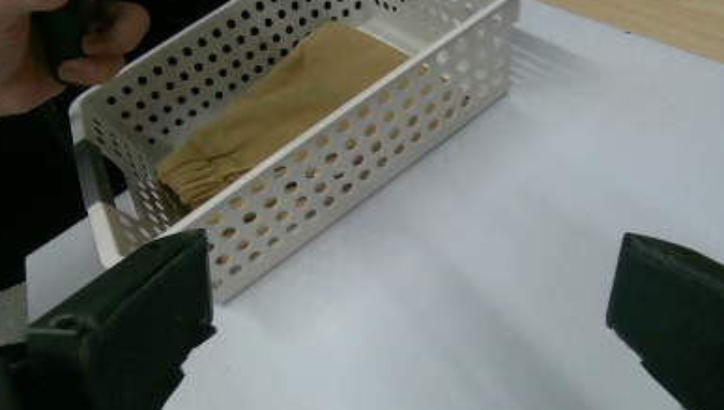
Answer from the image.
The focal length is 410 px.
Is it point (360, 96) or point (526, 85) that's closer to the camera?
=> point (360, 96)
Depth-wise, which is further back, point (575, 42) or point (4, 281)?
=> point (4, 281)
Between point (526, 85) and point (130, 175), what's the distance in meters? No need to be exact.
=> 0.31
